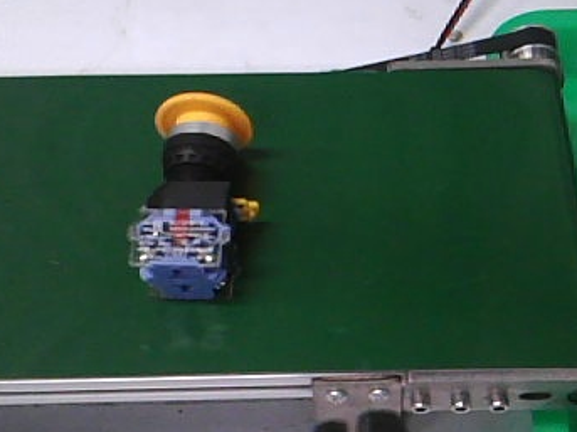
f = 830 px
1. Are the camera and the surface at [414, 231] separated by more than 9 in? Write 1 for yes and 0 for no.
1
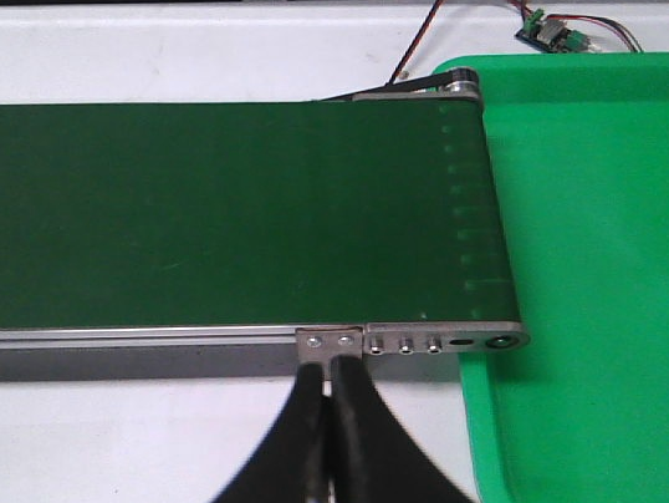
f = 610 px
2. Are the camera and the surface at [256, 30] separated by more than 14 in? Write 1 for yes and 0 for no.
1
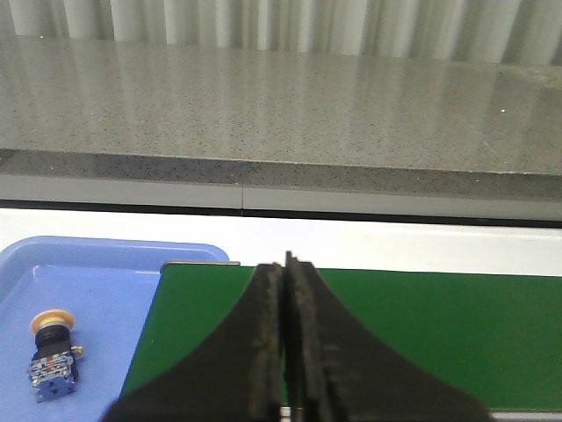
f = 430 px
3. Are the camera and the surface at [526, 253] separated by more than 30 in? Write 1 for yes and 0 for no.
0
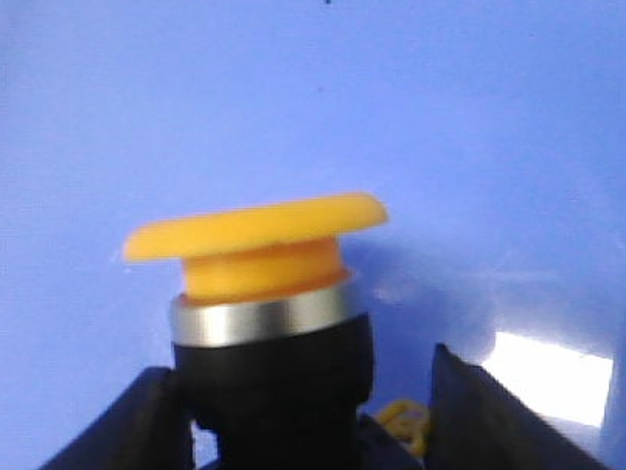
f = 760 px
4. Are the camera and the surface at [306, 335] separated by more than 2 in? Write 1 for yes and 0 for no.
1
